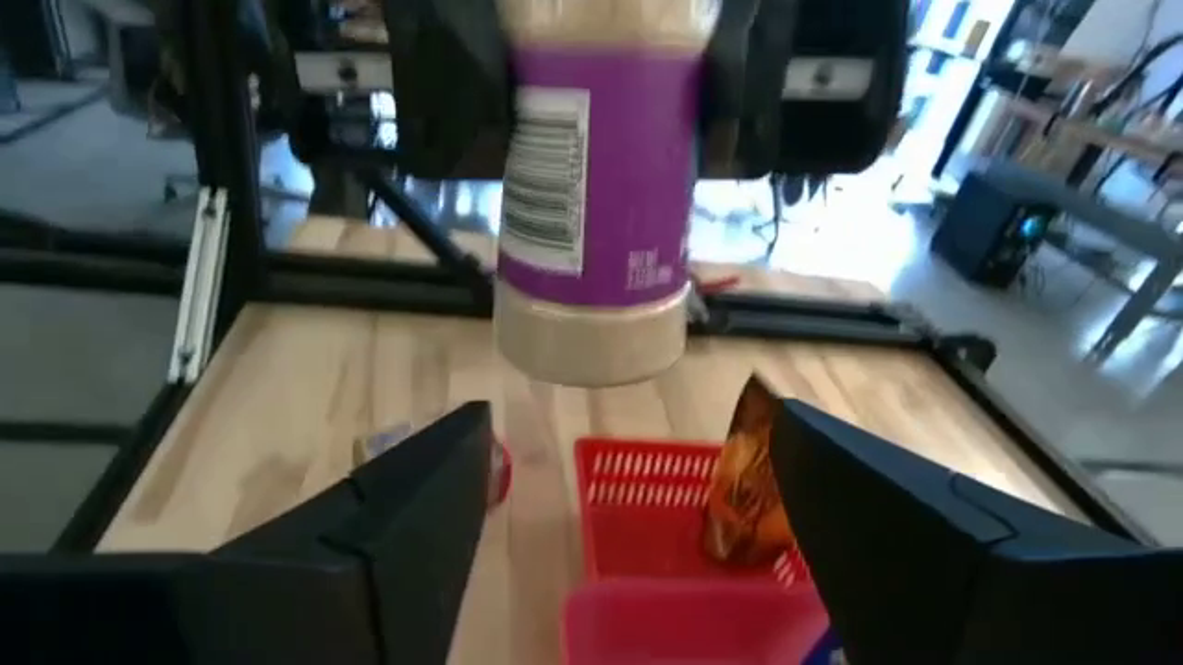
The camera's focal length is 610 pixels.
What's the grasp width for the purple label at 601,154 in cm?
3.5cm
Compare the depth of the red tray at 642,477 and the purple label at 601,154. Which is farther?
The red tray
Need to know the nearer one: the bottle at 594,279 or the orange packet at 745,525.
The bottle
